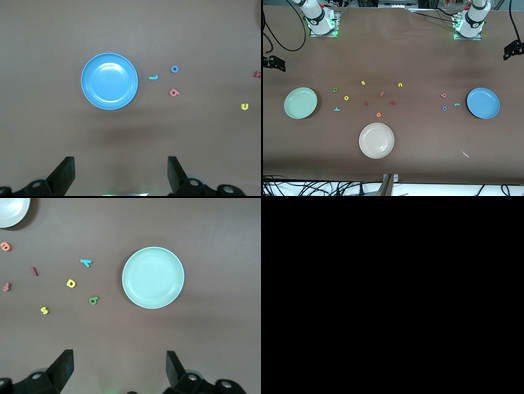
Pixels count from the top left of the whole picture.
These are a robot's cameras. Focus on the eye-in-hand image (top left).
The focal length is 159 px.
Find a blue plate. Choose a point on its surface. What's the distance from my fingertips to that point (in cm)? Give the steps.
Where the fingertips would meet: at (121, 159), depth ≈ 16.4 cm
Blue plate: at (109, 86), depth ≈ 57.0 cm
Forward = object depth − fingertip depth = 57.0 − 16.4 = 40.6 cm
Right of the fingertips ≈ -6.8 cm
Down from the fingertips ≈ -10.9 cm
Distance = √(forward² + right² + down²) = √(40.6² + (-6.8)² + (-10.9)²) = 42.6 cm
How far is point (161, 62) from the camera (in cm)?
56.5
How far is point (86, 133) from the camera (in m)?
0.602
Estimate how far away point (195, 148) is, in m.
0.622
